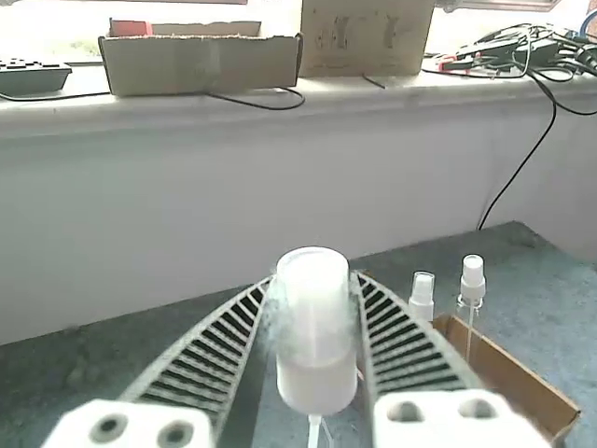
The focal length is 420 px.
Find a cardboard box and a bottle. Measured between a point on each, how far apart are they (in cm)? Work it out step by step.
Cardboard box: at (187, 58), depth ≈ 38.1 cm
Bottle: at (471, 284), depth ≈ 41.0 cm
Difference across the image ≈ 33.9 cm
Depth difference = 41.0 − 38.1 = 2.9 cm
Distance = √(difference across the image² + depth difference²) = √(33.9² + 2.9²) = 34.0 cm
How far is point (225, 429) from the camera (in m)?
0.081
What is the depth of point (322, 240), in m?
0.625
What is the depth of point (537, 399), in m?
0.418
